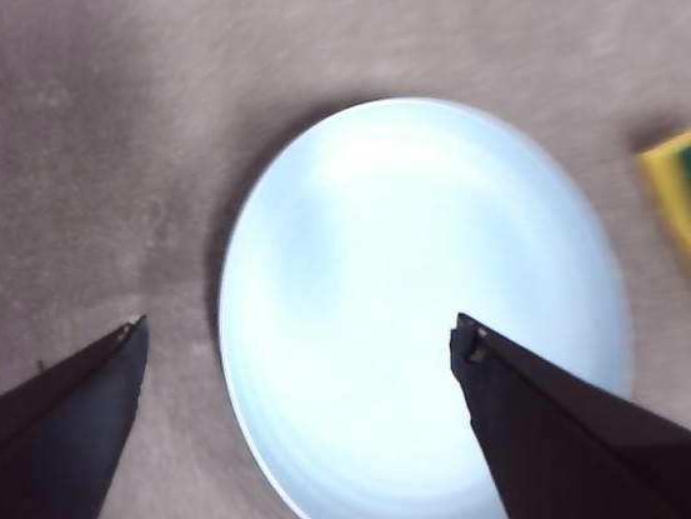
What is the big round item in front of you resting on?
It is resting on a mottled grey-brown surface.

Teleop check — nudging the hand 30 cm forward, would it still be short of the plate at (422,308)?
nope

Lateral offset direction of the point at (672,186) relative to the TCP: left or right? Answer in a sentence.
To line up with the point at (672,186), the gripper must shift right.

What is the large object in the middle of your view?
It is a pale blue plate.

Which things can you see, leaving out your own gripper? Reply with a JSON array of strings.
["pale blue plate", "yellow and dark green object", "grey-brown surface"]

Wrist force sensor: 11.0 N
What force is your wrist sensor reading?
My wrist force sensor reads 11.0 N.

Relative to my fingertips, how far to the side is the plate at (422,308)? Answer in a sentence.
The horizontal offset in the image from the tool tip to the plate at (422,308) is 5.8 cm right.

